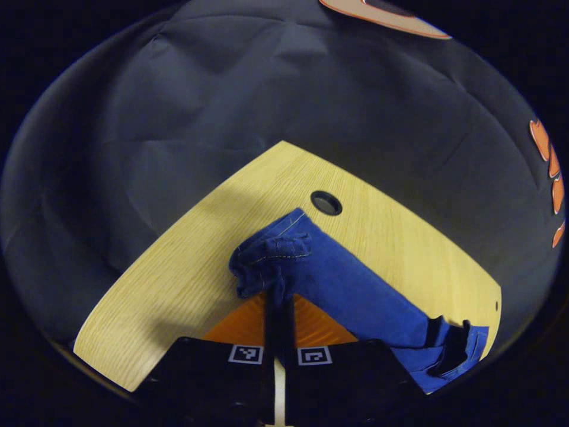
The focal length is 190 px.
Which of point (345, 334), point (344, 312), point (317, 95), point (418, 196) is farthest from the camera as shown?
point (418, 196)

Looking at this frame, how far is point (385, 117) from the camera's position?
26.3 cm

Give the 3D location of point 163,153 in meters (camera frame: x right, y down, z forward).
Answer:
(-0.269, -0.154, 0.344)

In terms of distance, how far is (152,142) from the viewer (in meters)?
0.313

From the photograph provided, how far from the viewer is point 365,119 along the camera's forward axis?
283 millimetres

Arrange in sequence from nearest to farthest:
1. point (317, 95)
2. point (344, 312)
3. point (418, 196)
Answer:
1. point (344, 312)
2. point (317, 95)
3. point (418, 196)

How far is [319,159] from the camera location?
15.49 inches

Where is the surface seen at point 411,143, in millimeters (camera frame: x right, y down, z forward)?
(242, -153, 278)

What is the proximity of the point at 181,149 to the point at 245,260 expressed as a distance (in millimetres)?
336

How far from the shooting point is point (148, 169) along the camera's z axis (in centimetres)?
34.9

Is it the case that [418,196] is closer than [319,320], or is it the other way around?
[319,320]

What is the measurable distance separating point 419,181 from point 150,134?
593 millimetres

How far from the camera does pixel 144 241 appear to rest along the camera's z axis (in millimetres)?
461

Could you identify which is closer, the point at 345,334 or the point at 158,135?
the point at 345,334

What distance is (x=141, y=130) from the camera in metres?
0.284

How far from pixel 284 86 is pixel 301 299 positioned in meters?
0.363

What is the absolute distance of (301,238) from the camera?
8.55 inches

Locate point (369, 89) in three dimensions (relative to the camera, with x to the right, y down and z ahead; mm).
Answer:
(146, -240, 234)

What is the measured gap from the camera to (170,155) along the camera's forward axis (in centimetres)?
35.3

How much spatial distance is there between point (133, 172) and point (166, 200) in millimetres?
124

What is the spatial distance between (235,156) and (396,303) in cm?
43.1

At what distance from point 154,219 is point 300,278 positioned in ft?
1.474

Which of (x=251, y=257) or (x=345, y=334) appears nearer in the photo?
(x=345, y=334)
